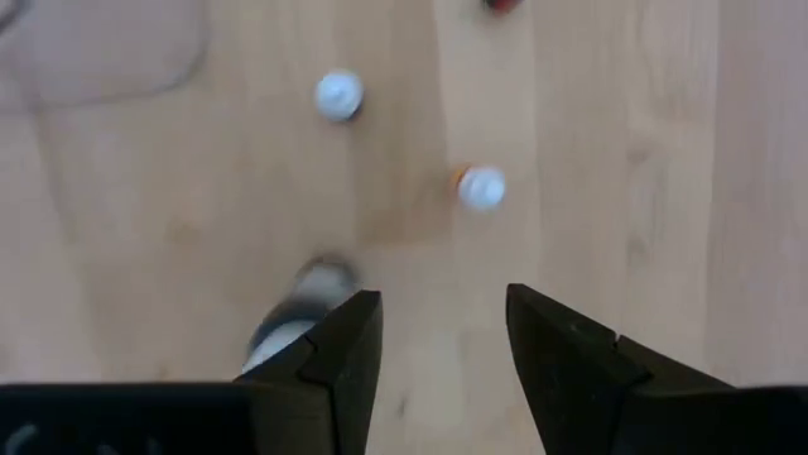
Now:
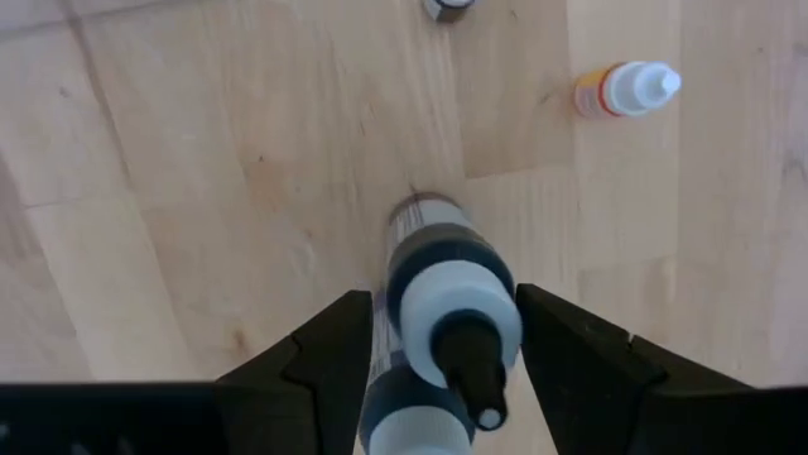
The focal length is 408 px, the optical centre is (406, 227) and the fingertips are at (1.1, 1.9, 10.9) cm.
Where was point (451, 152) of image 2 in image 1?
[347, 225]
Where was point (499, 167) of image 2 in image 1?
[387, 239]
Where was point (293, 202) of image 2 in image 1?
[214, 261]
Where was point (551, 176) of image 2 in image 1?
[432, 248]
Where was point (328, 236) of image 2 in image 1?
[243, 292]
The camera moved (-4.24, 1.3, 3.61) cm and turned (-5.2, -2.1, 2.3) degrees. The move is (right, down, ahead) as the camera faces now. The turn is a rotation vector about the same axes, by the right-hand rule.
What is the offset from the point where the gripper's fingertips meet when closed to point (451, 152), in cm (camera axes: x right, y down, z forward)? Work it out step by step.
Match in image 1: (347, 225)
Lens distortion: small
Without the rotation = (347, 225) rotated by (5.2, 2.1, -2.3) degrees = (361, 190)
Shift in x = 361 − 451 = -90 px
Pixels from centre = 361 − 406 = -45 px
Depth = (focal length × move right − pixels from centre × move ahead) ÷ shift = (408 × (-4.24) − (-45) × 3.61) ÷ (-90) = (-1729.92 − (-162.45)) ÷ (-90) = -1567.47 ÷ (-90) = 17.4 cm
Right of the camera = (x − centre x) × depth ÷ focal length = (451 − 406) × 17.4 ÷ 408 = 1.9 cm
Down from the camera = (y − centre y) × depth ÷ focal length = (152 − 227) × 17.4 ÷ 408 = -3.2 cm
From the fingertips = (right, down, depth) − fingertips = (1.9, -3.2, 17.4) − (1.1, 1.9, 10.9) = (0.8, -5.1, 6.5) cm
Would closing now pinch that exact spot? no
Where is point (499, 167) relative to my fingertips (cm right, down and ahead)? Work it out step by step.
Match in image 1: (387, 239)
Lens distortion: small
Without the rotation = (387, 239) rotated by (5.2, 2.1, -2.3) degrees = (402, 202)
Shift in x = 402 − 499 = -97 px
Pixels from centre = 402 − 406 = -4 px
Depth = (focal length × move right − pixels from centre × move ahead) ÷ shift = (408 × (-4.24) − (-4) × 3.61) ÷ (-97) = (-1729.92 − (-14.44)) ÷ (-97) = -1715.48 ÷ (-97) = 17.7 cm
Right of the camera = (x − centre x) × depth ÷ focal length = (499 − 406) × 17.7 ÷ 408 = 4.0 cm
Down from the camera = (y − centre y) × depth ÷ focal length = (167 − 227) × 17.7 ÷ 408 = -2.6 cm
From the fingertips = (right, down, depth) − fingertips = (4.0, -2.6, 17.7) − (1.1, 1.9, 10.9) = (2.9, -4.5, 6.8) cm
Would closing now pinch that exact spot? no
